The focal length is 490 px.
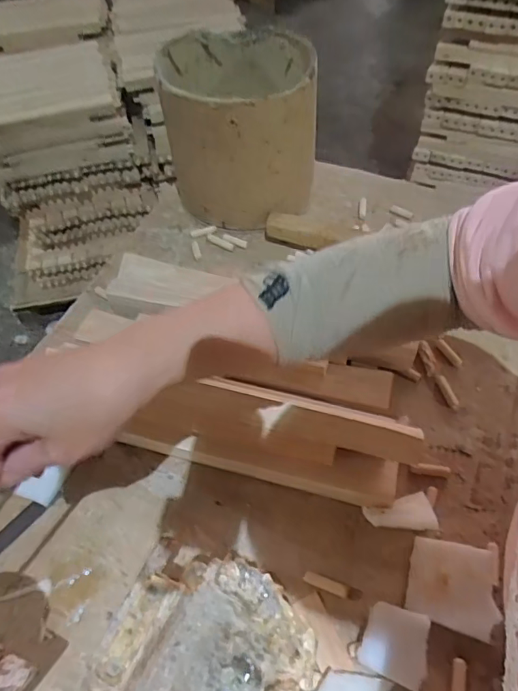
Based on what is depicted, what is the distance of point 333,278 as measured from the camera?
0.959 ft

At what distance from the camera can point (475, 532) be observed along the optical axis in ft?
1.509

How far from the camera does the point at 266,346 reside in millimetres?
288

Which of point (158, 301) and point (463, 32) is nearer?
point (158, 301)

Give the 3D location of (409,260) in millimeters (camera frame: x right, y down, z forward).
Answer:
(92, -52, 296)

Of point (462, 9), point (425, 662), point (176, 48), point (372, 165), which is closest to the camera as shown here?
point (425, 662)

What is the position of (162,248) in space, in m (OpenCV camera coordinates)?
(-0.141, -0.143, 0.737)

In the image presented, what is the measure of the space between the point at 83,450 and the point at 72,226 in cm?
146.8

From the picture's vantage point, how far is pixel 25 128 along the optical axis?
1.338 m

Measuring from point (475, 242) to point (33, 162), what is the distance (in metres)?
1.427

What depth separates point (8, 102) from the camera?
1.379m

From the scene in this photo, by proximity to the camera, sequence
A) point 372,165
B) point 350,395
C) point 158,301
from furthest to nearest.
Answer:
point 372,165 → point 158,301 → point 350,395

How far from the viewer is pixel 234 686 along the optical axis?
30.0 centimetres

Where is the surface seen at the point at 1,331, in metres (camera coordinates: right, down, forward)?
(-0.921, -0.046, 1.814)

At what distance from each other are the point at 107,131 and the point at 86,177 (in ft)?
0.527

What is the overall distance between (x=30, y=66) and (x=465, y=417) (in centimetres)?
143.3

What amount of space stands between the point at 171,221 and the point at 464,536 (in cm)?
57.3

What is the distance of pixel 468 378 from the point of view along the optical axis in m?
0.560

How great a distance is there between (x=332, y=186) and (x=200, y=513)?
566 millimetres

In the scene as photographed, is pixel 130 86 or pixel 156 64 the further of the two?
pixel 130 86

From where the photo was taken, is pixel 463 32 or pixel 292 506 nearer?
pixel 292 506

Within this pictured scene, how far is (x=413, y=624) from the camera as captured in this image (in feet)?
1.311

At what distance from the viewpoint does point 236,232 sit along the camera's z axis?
73.6cm
